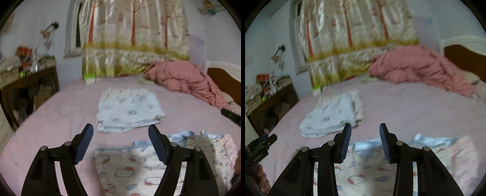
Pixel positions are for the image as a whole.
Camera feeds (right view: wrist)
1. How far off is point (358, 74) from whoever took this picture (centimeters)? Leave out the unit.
109.7
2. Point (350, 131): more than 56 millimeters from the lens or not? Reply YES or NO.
YES
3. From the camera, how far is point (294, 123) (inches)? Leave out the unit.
18.7
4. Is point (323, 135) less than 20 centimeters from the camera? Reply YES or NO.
NO
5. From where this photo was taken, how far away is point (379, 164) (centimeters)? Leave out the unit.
21.0
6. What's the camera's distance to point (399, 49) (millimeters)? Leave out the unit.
727
